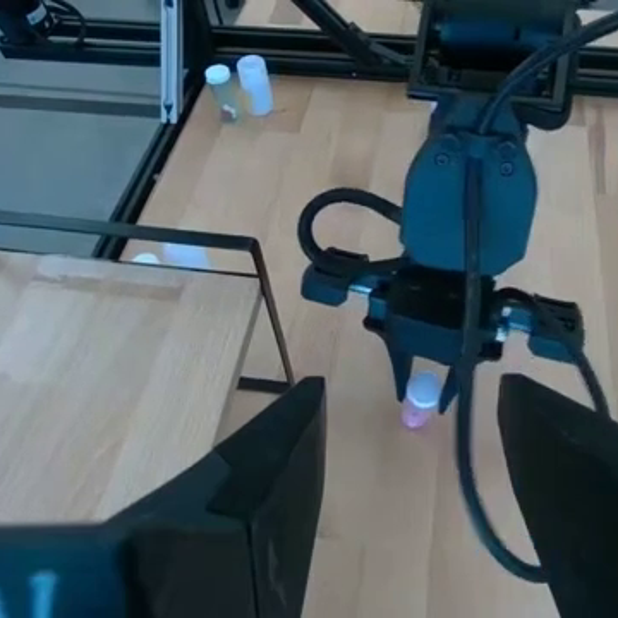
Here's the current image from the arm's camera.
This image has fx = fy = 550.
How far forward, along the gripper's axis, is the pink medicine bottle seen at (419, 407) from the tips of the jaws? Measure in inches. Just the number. 10.1
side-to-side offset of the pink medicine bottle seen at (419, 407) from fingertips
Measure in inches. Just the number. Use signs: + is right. 1.1
